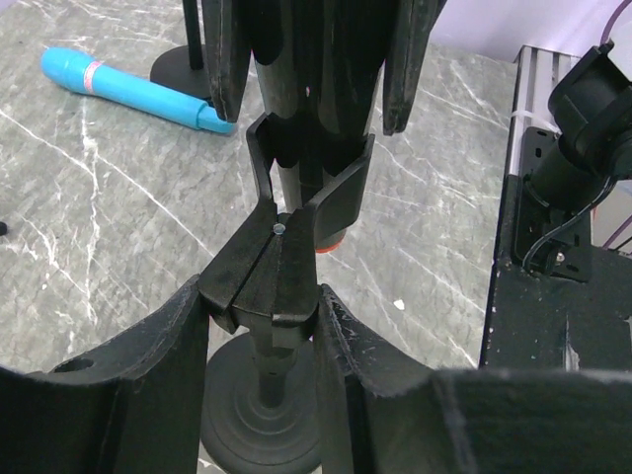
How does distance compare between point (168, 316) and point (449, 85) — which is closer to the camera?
point (168, 316)

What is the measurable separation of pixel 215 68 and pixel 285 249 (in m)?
0.06

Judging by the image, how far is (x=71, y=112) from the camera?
0.47 meters

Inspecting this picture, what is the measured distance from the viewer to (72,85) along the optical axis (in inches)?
18.40

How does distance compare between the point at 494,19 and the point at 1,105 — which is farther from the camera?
the point at 494,19

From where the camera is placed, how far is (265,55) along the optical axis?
4.66 inches

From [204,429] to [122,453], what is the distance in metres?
0.26

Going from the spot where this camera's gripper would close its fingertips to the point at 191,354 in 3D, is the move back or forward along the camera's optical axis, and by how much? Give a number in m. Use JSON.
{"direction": "back", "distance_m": 0.043}

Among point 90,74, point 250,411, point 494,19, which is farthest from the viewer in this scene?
point 494,19

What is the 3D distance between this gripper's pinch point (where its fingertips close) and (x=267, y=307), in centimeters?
2.8

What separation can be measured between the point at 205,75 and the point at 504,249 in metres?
0.38

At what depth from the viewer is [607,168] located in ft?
1.20

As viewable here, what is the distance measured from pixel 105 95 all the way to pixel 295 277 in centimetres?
44.7

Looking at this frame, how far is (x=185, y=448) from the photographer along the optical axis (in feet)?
0.33

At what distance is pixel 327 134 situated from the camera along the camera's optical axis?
0.471 feet

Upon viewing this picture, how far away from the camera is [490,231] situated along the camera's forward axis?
17.09 inches

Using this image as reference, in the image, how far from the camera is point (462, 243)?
0.42 meters

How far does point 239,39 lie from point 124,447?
0.09 metres

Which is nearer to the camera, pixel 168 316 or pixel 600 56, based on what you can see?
pixel 168 316

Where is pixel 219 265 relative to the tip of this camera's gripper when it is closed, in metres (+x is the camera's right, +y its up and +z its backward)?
(-0.013, 0.009, 0.014)

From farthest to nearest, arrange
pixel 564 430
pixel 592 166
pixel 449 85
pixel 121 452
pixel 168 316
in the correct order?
pixel 449 85
pixel 592 166
pixel 168 316
pixel 121 452
pixel 564 430

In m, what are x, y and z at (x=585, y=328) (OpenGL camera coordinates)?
(0.228, -0.078, -0.378)

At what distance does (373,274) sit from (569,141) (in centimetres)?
20.1

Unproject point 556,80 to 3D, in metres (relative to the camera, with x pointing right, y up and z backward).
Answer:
(0.321, 0.210, -0.595)

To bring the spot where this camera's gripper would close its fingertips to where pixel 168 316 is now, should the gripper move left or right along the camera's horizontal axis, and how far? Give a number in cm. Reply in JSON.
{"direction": "left", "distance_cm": 1.9}

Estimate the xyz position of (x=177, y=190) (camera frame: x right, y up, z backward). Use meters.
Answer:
(-0.140, 0.047, -0.420)

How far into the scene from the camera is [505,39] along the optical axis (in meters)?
0.64
